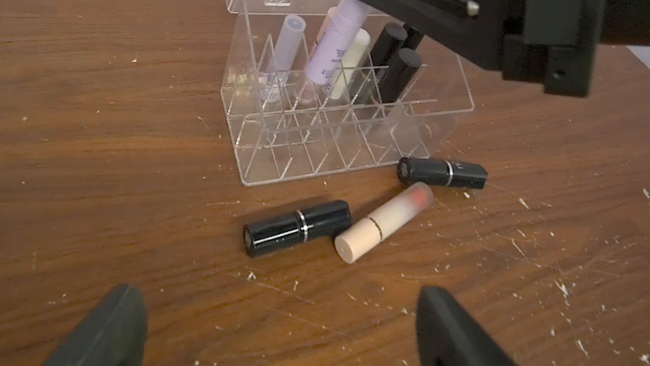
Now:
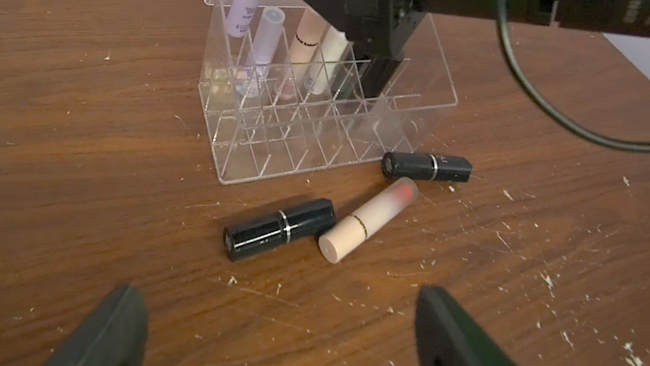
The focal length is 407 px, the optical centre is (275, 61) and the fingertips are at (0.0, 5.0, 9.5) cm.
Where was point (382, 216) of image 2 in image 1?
[397, 219]
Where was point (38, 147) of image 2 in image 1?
[70, 144]
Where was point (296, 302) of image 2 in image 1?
[312, 299]
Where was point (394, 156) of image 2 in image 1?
[410, 161]
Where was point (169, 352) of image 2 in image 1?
[190, 341]
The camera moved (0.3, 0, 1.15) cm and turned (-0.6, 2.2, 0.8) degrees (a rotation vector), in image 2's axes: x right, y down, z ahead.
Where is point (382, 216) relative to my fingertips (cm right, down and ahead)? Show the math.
Same point in image 1: (397, 219)
Lens distortion: small
Corrected for the turn = (397, 219) rotated by (0.6, -2.2, -0.8) degrees = (382, 211)
Parallax in y = 211 − 216 = -5 px, too small to triangulate
Depth by eye ≈ 29.4 cm
Right of the camera ≈ 7.8 cm
Down from the camera ≈ 10.4 cm
Offset = (right, down, depth) − fingertips = (7.8, 10.4, 29.4) − (0.0, 5.0, 9.5) = (7.8, 5.4, 19.9) cm
Between the fingers? no
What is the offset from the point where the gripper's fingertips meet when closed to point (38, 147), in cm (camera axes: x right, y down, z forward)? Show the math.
Same point in image 1: (70, 144)
Lens distortion: small
Corrected for the turn = (70, 144) rotated by (0.6, -2.2, -0.8) degrees = (52, 144)
Parallax in x = 52 − 38 = 14 px
Pixels from centre = 52 − 275 = -223 px
Depth = (focal length × move right − pixels from centre × move ahead) ÷ parallax = (407 × 0.3 − (-223) × 1.15) ÷ 14 = (122.1 − (-256.45)) ÷ 14 = 378.55 ÷ 14 = 27.0 cm
Right of the camera ≈ -15.7 cm
Down from the camera ≈ 5.3 cm
Offset = (right, down, depth) − fingertips = (-15.7, 5.3, 27.0) − (0.0, 5.0, 9.5) = (-15.7, 0.3, 17.5) cm
Between the fingers? no
